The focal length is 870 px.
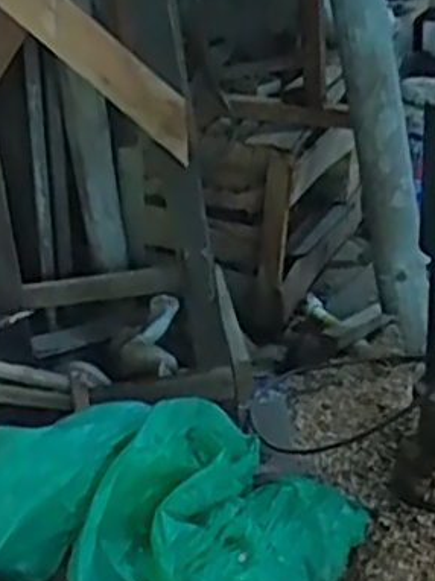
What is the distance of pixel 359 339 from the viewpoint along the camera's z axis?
157.5cm

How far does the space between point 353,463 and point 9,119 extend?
2.634 ft

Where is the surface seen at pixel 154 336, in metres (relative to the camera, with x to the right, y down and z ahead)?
(-0.105, 0.079, 1.455)

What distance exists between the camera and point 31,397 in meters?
1.073

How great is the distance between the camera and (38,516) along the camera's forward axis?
0.898 metres

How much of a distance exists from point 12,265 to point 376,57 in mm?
656

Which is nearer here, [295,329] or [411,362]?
[411,362]

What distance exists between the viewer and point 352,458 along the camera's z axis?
1176 millimetres

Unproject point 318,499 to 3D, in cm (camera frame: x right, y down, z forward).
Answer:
(11.2, 23.1, 95.1)

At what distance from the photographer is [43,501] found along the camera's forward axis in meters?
0.892

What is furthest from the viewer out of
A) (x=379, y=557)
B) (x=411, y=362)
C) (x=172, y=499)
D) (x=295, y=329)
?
(x=295, y=329)

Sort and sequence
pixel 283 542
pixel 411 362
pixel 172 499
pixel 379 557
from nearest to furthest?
pixel 172 499
pixel 283 542
pixel 379 557
pixel 411 362

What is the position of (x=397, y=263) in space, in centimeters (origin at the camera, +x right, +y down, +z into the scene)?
(28.3, -4.0, 139.7)

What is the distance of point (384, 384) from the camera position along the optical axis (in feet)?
4.418

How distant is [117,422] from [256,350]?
0.733 meters

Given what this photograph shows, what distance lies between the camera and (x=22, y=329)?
1445 mm

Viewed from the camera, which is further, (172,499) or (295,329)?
(295,329)

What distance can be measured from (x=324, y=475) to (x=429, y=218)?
1.400 ft

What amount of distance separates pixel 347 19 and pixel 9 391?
0.745 m

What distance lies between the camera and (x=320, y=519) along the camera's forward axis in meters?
0.945

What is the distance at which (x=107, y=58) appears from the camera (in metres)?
0.975

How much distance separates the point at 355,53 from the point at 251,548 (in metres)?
0.794
